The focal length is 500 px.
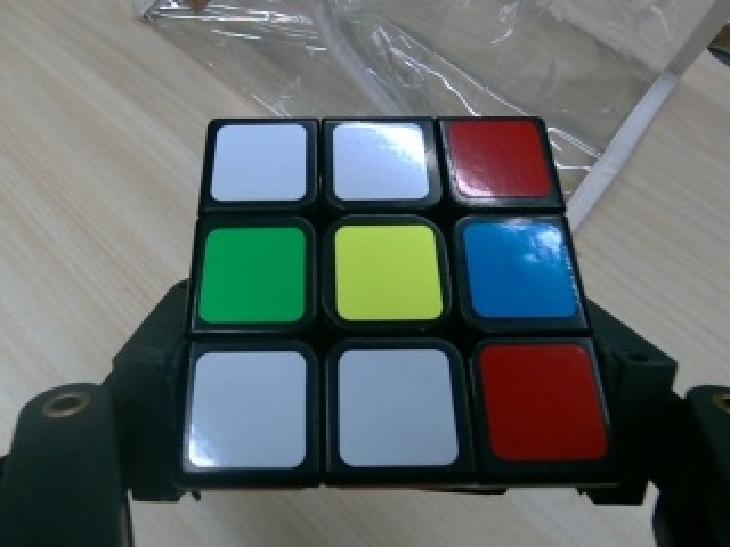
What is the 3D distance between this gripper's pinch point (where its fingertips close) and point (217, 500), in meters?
0.097

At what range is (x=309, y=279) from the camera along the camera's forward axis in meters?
0.075

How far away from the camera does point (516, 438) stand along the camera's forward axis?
66 millimetres

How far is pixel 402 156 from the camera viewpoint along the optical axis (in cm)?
8.5

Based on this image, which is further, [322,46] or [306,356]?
[322,46]

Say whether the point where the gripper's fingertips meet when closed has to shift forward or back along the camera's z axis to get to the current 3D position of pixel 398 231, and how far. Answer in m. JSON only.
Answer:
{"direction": "back", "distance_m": 0.034}

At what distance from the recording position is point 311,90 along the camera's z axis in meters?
0.255

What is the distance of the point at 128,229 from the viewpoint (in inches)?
7.92

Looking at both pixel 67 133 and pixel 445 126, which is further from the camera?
pixel 67 133

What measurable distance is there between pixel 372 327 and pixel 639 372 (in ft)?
0.119

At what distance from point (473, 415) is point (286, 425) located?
2.5cm

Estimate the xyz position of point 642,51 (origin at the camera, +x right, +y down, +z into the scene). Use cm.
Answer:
(16.2, -13.1, 30.5)

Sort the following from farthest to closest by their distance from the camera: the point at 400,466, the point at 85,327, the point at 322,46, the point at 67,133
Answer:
1. the point at 322,46
2. the point at 67,133
3. the point at 85,327
4. the point at 400,466

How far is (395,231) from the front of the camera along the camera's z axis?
7.8 cm

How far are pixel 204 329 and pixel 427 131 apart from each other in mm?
51

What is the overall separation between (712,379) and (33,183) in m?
0.299

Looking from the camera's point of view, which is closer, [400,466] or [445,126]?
[400,466]

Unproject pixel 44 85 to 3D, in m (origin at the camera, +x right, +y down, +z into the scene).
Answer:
(-0.157, -0.092, 0.228)

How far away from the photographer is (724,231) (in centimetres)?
25.6

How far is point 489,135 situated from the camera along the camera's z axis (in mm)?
88

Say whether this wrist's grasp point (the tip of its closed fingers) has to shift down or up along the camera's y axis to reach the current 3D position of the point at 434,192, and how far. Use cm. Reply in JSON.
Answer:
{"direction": "up", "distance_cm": 2.0}

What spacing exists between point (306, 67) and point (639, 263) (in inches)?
7.48

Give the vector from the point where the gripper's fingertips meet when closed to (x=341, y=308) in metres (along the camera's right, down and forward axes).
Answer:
(-0.003, -0.001, -0.040)

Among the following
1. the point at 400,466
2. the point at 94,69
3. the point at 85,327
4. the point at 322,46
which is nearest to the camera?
the point at 400,466

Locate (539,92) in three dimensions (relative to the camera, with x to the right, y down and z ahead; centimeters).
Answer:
(9.4, -9.9, 27.8)

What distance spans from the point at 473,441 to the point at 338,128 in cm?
5.5

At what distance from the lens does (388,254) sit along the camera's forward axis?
0.251ft
